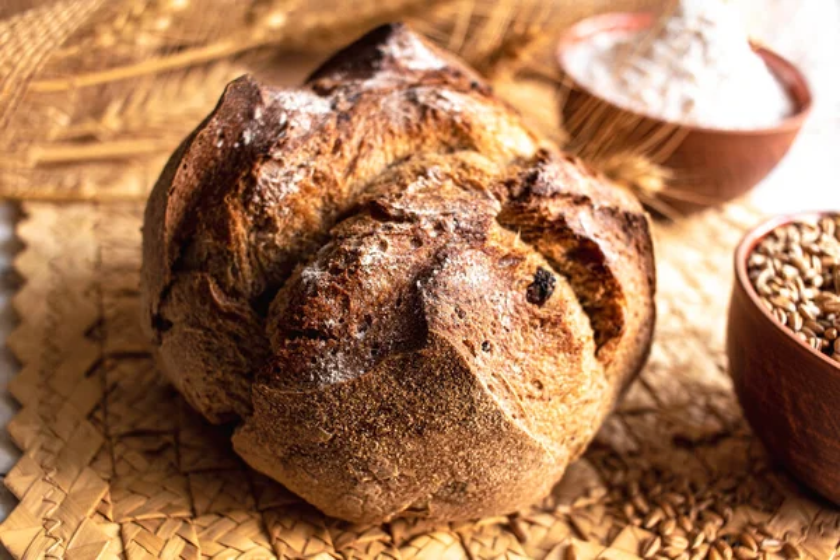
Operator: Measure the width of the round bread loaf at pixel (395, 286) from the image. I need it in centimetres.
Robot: 19.5
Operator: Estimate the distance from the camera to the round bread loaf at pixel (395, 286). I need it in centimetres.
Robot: 45.5
